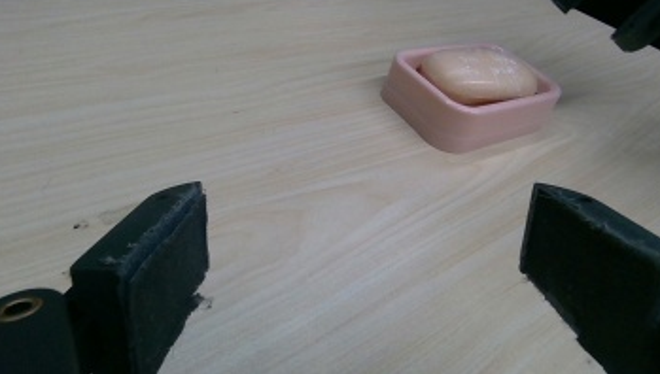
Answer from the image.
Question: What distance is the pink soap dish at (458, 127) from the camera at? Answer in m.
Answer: Roughly 0.274 m.

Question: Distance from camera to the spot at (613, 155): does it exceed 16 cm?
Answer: yes

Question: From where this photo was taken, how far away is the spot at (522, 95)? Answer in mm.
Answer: About 297 mm.

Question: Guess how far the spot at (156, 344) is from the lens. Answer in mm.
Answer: 73 mm, roughly.

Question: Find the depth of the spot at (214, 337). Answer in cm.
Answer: 16.7 cm.

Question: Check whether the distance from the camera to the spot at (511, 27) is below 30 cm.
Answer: no

